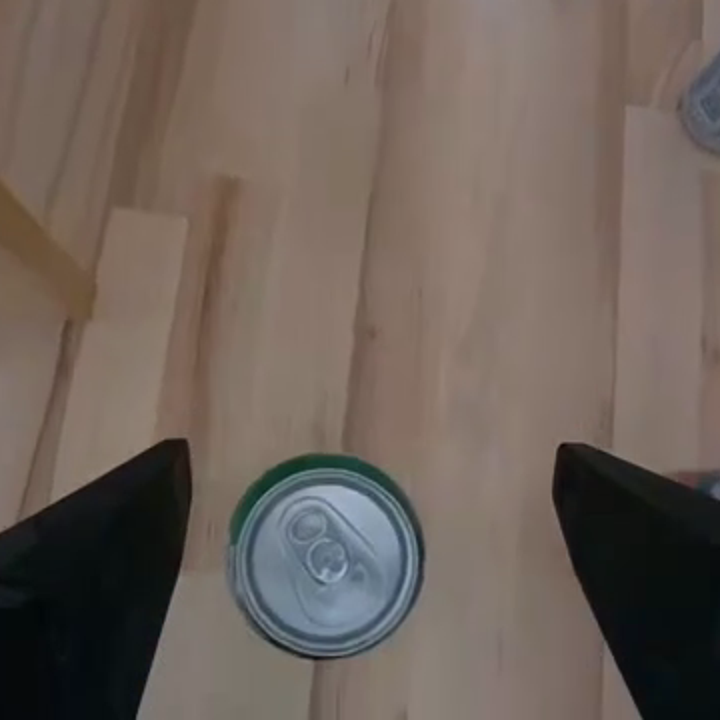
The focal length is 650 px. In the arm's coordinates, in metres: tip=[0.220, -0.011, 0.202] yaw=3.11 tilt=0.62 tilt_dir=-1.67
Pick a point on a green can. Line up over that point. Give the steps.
Green can: pixel (327, 557)
Where the gripper would land: (351, 510)
Gap right in the picture ≈ -0.008 m
Gap up in the picture ≈ -0.014 m
Picture right, in the arm's axes = (cos(yaw), sin(yaw)) = (cos(3.11), sin(3.11)) = (-1.000, 0.032)
Picture up, in the arm's axes = (-sin(yaw), cos(yaw)) = (-0.032, -1.000)
Move = gap right × picture right + gap up × picture up = -0.008 × (-1.000, 0.032) + (-0.014) × (-0.032, -1.000) = (0.008, 0.014) m
Target = tip + move = (0.220, -0.011) + (0.008, 0.014) = (0.228, 0.003) m
Distance to move = √(0.008² + 0.014²) = 0.016 m
Lined up already (within 0.02 m)? 0.016 < 0.02, so yes
